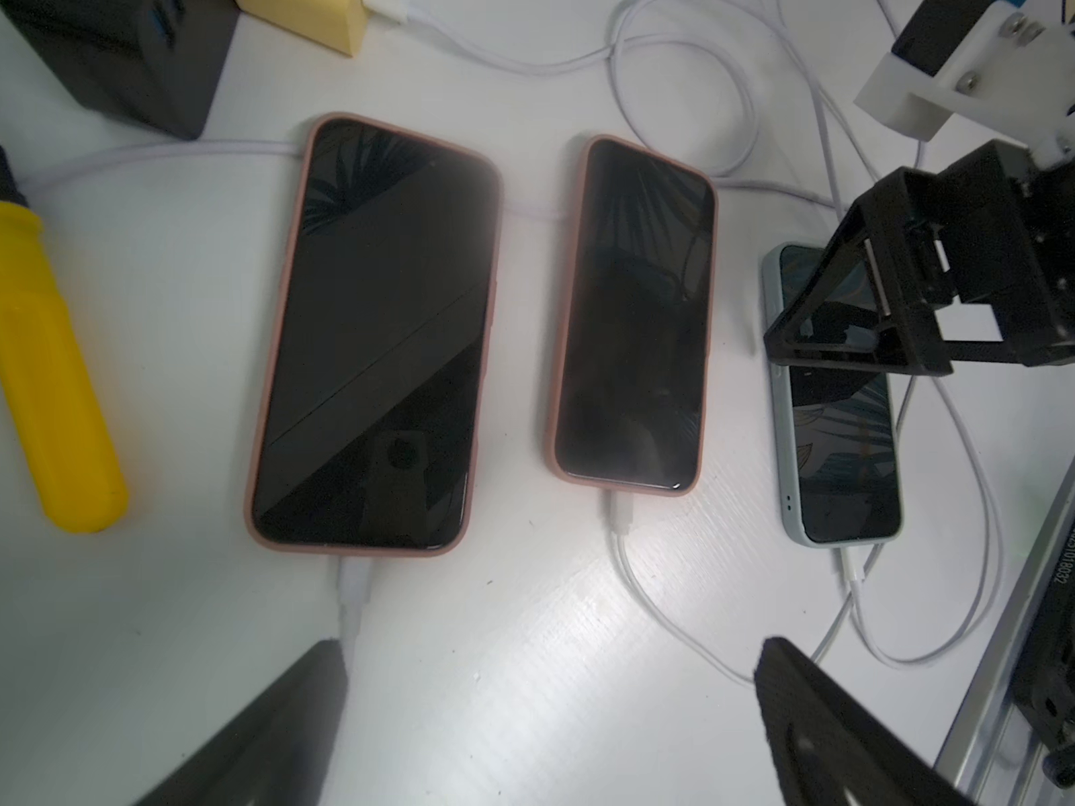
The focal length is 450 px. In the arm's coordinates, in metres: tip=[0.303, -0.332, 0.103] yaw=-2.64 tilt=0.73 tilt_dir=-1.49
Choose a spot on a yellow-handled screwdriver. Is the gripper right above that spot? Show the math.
Yellow-handled screwdriver: pixel (31, 335)
Going straight down, the gripper lands at: (473, 580)
Error right in the image ~ -0.131 m
Error up in the image ~ 0.073 m
Image right, in the arm's axes = (cos(yaw), sin(yaw)) = (cos(-2.64), sin(-2.64)) = (-0.877, -0.481)
Image up, in the arm's axes = (-sin(yaw), cos(yaw)) = (0.481, -0.877)
Move = error right * image right + error up * image up = -0.131 * (-0.877, -0.481) + 0.073 * (0.481, -0.877) = (0.150, -0.001) m
Target = tip + move = (0.303, -0.332) + (0.150, -0.001) = (0.453, -0.333) m
Distance to move = sqrt(0.150**2 + (-0.001)**2) = 0.150 m
Lined up (within 0.02 m)? 0.150 >= 0.02, so no
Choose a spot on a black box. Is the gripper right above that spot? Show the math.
Black box: pixel (134, 56)
Going straight down, the gripper lands at: (473, 580)
Error right in the image ~ -0.108 m
Error up in the image ~ 0.145 m
Image right, in the arm's axes = (cos(yaw), sin(yaw)) = (cos(-2.64), sin(-2.64)) = (-0.877, -0.481)
Image up, in the arm's axes = (-sin(yaw), cos(yaw)) = (0.481, -0.877)
Move = error right * image right + error up * image up = -0.108 * (-0.877, -0.481) + 0.145 * (0.481, -0.877) = (0.164, -0.075) m
Target = tip + move = (0.303, -0.332) + (0.164, -0.075) = (0.467, -0.407) m
Distance to move = sqrt(0.164**2 + (-0.075)**2) = 0.180 m
Lined up (within 0.02 m)? 0.180 >= 0.02, so no
